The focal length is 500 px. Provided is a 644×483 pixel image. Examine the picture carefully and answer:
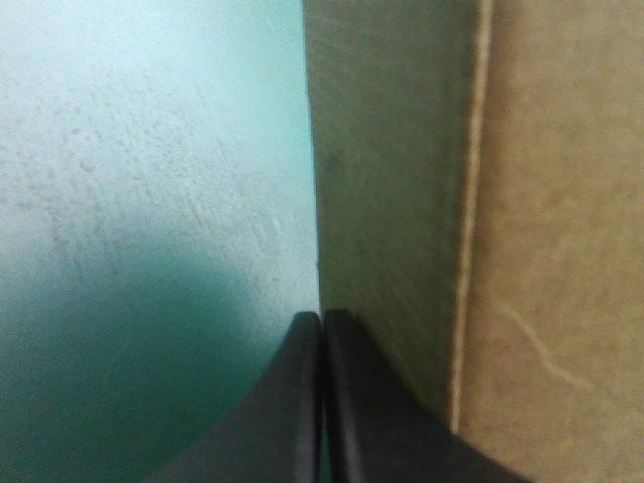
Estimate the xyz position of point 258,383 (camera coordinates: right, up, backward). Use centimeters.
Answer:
(-1.0, -2.8, -8.5)

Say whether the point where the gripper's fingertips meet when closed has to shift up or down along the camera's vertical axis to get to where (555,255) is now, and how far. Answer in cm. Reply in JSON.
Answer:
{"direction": "up", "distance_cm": 2.6}

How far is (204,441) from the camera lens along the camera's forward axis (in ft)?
0.224

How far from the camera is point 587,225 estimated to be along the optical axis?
0.216ft

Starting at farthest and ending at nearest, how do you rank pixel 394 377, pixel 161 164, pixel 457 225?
1. pixel 161 164
2. pixel 394 377
3. pixel 457 225

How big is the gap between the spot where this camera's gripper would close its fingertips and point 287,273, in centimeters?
29.4

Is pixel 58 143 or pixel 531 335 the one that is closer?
pixel 531 335

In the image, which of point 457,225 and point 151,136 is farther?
point 151,136

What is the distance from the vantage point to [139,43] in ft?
1.277

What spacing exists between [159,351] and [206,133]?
0.598 feet

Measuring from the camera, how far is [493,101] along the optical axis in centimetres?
5.5

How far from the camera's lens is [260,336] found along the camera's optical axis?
36.4 cm

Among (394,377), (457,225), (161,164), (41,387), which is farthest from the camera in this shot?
(161,164)

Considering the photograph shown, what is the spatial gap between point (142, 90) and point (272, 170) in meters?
0.129

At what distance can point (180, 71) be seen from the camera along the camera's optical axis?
0.412 meters

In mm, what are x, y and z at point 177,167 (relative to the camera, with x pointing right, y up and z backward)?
(-104, 37, -370)

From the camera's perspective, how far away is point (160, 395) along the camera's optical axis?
0.294m

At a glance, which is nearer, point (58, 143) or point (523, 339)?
point (523, 339)

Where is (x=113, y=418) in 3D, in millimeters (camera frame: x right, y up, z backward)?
(-110, -108, -270)

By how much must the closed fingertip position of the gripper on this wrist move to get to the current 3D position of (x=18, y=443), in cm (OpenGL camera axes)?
(-14.2, -7.5, -11.5)

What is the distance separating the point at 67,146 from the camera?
312 millimetres

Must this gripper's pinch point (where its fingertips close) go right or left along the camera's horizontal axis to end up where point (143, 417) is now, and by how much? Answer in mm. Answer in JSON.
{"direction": "left", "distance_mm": 99}

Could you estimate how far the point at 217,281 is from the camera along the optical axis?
356mm

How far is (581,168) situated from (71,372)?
10.75 inches

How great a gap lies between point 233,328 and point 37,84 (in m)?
0.202

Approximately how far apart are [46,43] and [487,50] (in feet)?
1.152

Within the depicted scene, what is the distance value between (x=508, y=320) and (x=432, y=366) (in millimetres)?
14
